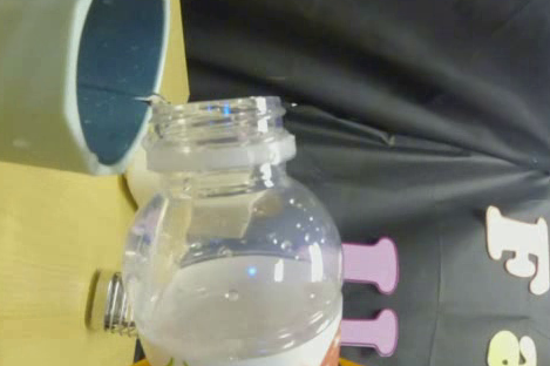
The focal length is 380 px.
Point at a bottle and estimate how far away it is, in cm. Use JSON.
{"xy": [233, 241], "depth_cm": 9.4}
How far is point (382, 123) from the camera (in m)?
1.099
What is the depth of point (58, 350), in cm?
38.2
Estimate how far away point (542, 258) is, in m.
1.051
